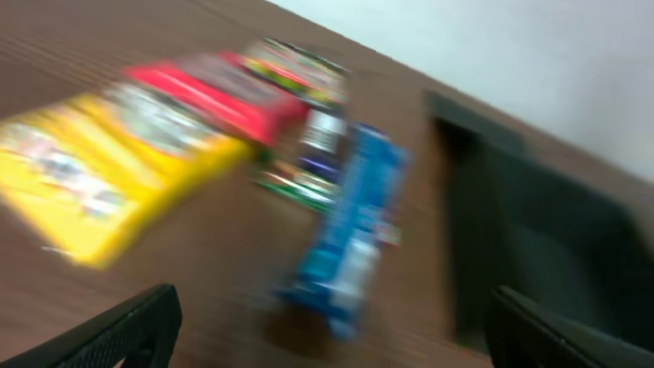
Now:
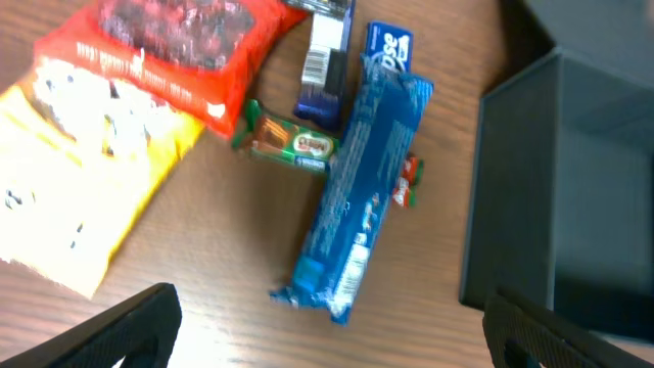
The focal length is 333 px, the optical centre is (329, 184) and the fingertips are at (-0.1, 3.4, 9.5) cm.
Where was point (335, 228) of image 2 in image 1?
[345, 224]
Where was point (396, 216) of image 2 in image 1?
[389, 255]
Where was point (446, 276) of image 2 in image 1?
[434, 317]
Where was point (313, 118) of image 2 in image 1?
[314, 170]
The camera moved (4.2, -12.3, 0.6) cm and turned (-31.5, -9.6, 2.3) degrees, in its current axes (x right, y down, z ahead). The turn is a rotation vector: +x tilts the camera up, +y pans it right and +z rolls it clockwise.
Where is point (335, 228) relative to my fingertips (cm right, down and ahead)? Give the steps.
In image 1: (345, 224)
Lens distortion: small
Without the rotation = (345, 224) rotated by (31.5, 9.6, -2.3) degrees = (405, 27)
Parallax in y = 27 - 228 = -201 px
Pixels from centre = 27 - 184 = -157 px
Depth = (focal length * move down - pixels from centre * move ahead) / parallax = (333 * (-12.3) - (-157) * 0.6) / (-201) = (-4095.9 - (-94.2)) / (-201) = -4001.7 / (-201) = 19.9 cm
Right of the camera = (x - centre x) * depth / focal length = (335 - 329) * 19.9 / 333 = 0.4 cm
Down from the camera = (y - centre y) * depth / focal length = (228 - 184) * 19.9 / 333 = 2.6 cm
From the fingertips = (right, down, depth) - fingertips = (0.4, 2.6, 19.9) - (-0.1, 3.4, 9.5) = (0.5, -0.8, 10.4) cm
Between the fingers? no
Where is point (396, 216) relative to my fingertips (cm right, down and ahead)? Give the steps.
In image 1: (389, 255)
Lens distortion: small
Without the rotation = (389, 255) rotated by (31.5, 9.6, -2.3) degrees = (453, 61)
Parallax in y = 61 - 216 = -155 px
Pixels from centre = 61 - 184 = -123 px
Depth = (focal length * move down - pixels from centre * move ahead) / parallax = (333 * (-12.3) - (-123) * 0.6) / (-155) = (-4095.9 - (-73.8)) / (-155) = -4022.1 / (-155) = 25.9 cm
Right of the camera = (x - centre x) * depth / focal length = (396 - 329) * 25.9 / 333 = 5.2 cm
Down from the camera = (y - centre y) * depth / focal length = (216 - 184) * 25.9 / 333 = 2.5 cm
From the fingertips = (right, down, depth) - fingertips = (5.2, 2.5, 25.9) - (-0.1, 3.4, 9.5) = (5.3, -0.9, 16.4) cm
Between the fingers? no
